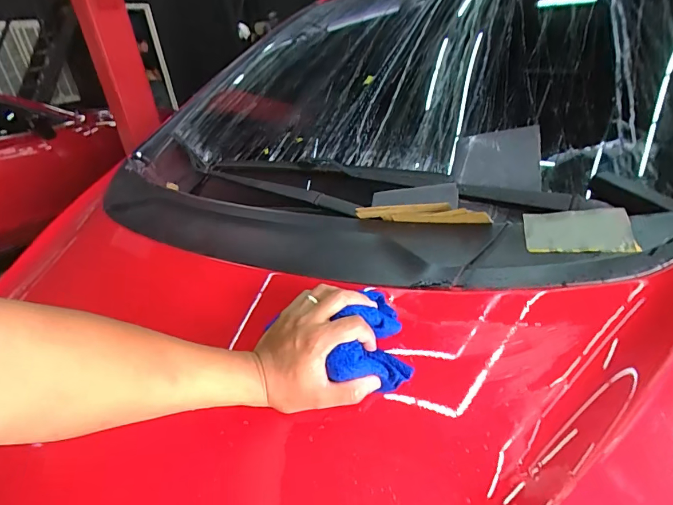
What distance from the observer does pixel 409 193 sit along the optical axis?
68.8cm

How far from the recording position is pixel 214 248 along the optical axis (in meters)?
0.671

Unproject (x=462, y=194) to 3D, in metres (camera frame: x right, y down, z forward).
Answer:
(0.201, -0.092, 0.645)

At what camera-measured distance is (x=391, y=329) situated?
0.450 metres

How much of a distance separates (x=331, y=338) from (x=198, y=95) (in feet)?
4.248

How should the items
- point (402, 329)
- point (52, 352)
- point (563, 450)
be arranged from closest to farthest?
point (52, 352) → point (563, 450) → point (402, 329)

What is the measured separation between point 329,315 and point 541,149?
0.491 metres

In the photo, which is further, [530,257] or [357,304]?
[530,257]

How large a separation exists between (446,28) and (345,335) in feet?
3.094

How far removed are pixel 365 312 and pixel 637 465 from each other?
0.264 metres

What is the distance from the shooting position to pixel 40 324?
10.97 inches

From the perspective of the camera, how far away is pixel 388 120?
0.861 m

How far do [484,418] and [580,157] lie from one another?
1.563ft

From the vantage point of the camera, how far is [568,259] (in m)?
0.490

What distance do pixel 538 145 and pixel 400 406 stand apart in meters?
0.512

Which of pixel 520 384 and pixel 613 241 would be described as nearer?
pixel 520 384

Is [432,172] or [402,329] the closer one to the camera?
[402,329]

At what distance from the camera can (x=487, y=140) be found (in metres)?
0.725

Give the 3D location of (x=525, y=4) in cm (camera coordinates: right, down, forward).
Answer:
(44.1, -58.1, 94.8)

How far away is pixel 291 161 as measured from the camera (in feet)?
3.006

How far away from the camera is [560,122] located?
69.7cm

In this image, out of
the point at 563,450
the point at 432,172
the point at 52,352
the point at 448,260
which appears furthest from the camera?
the point at 432,172

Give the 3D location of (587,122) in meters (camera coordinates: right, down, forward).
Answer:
(0.423, -0.219, 0.682)
